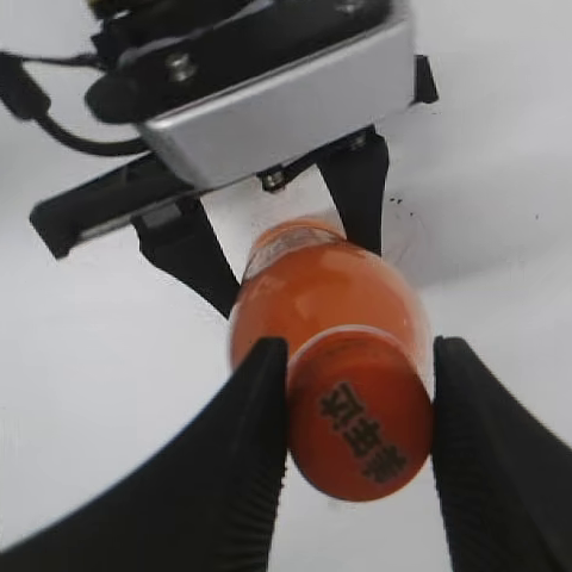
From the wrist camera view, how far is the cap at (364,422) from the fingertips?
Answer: About 1.4 cm from the cap at (364,422).
